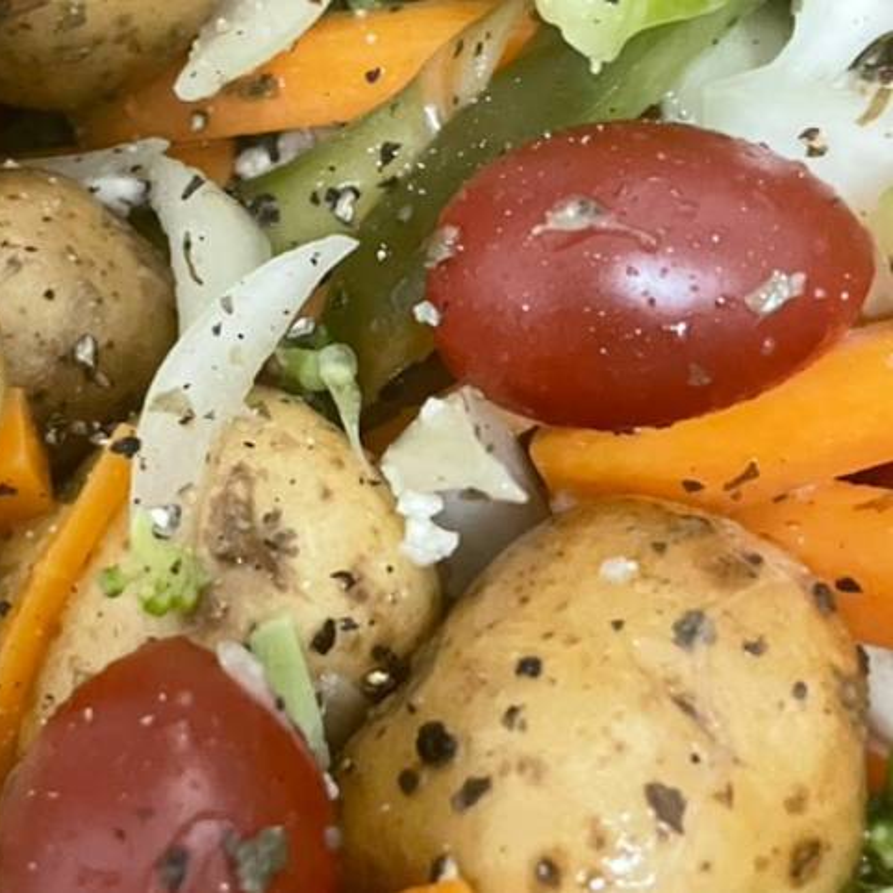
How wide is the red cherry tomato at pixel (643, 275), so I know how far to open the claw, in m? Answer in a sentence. The real-world width of the red cherry tomato at pixel (643, 275) is close to 0.024 m.
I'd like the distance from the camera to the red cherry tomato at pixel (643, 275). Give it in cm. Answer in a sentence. The estimated depth of the red cherry tomato at pixel (643, 275) from the camera is 23.4 cm.
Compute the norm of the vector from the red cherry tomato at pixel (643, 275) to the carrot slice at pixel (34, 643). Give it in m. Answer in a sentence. The 3D distance between the red cherry tomato at pixel (643, 275) and the carrot slice at pixel (34, 643) comes to 0.058 m.
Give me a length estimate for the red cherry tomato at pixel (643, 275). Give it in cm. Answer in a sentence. The object referred to as the red cherry tomato at pixel (643, 275) is roughly 3.5 cm long.
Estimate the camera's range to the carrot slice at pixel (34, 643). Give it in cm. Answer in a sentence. The camera sees the carrot slice at pixel (34, 643) at a depth of 24.5 cm.
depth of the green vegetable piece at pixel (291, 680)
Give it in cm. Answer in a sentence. From the lens, the green vegetable piece at pixel (291, 680) is about 23.6 cm away.
